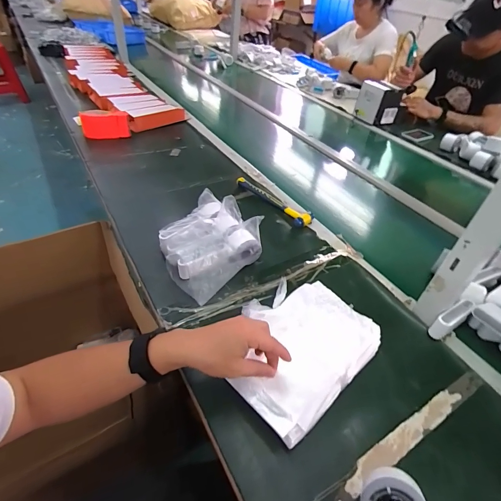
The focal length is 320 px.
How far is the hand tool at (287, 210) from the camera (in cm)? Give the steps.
Opposite edges: (237, 184), (311, 223)
Actual span across the line of sight ≈ 21.7 cm
Span in the image = √((311 - 237)² + (223 - 184)²) = 84 px
Depth = focal length · actual span / span in the image = 320 · 21.7 / 84 = 82.7 cm
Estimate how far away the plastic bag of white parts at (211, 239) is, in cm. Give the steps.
Opposite edges: (181, 289), (262, 215)
Actual span across the line of sight ≈ 22.0 cm
Span in the image = √((262 - 181)² + (289 - 215)²) = 110 px
Depth = focal length · actual span / span in the image = 320 · 22.0 / 110 = 64.0 cm
